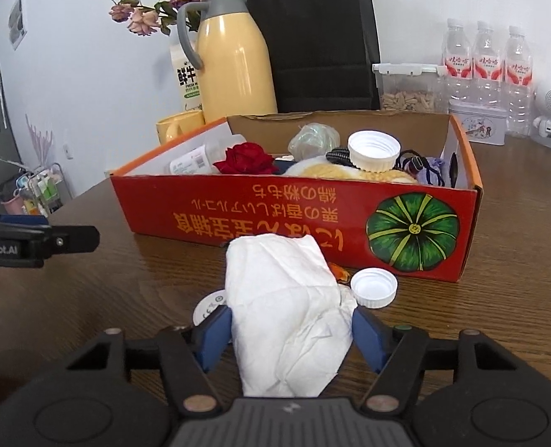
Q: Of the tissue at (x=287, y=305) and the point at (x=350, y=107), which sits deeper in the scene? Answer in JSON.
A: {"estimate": "point at (x=350, y=107)"}
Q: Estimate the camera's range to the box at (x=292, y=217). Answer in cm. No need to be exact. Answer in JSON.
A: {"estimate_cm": 21}
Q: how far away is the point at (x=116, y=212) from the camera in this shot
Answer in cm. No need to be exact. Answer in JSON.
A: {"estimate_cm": 39}
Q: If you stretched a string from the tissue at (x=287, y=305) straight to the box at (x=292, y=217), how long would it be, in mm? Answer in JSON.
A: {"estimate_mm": 90}
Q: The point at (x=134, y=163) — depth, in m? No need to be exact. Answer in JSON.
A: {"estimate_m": 0.31}
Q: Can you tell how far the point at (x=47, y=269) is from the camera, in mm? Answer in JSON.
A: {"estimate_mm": 290}
